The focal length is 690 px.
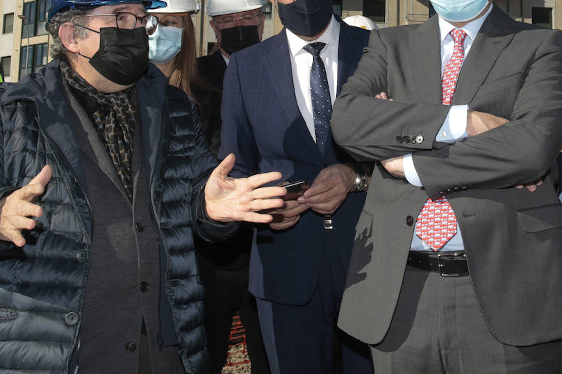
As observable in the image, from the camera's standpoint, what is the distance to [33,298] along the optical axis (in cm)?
246

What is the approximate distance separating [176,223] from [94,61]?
74cm

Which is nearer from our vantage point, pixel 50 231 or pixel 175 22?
pixel 50 231

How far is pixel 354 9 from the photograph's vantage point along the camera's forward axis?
37.1 metres

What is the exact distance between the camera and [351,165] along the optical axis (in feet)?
10.7

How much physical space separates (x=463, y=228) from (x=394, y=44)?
91 cm

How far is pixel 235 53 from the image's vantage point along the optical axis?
3638mm

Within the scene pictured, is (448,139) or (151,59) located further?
(151,59)

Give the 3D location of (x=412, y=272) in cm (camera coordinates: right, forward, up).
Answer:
(49, 261, -32)

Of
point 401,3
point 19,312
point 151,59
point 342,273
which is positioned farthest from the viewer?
point 401,3

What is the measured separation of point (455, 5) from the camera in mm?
2819

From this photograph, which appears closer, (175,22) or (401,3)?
(175,22)

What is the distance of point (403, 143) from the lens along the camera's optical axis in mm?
2626

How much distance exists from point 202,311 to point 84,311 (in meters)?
0.47

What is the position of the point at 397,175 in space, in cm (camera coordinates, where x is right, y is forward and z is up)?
(45, 270, 5)

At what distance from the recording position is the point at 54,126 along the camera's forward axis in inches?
101

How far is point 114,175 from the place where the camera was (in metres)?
2.65

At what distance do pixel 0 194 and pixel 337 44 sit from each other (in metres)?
1.97

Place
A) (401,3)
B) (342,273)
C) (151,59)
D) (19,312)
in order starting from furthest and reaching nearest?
(401,3), (151,59), (342,273), (19,312)

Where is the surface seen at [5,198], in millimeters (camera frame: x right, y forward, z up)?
(-888, 2264, -37)

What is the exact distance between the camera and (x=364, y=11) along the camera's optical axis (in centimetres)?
3712

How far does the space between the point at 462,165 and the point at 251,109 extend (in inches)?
51.9

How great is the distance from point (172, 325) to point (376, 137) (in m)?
1.07
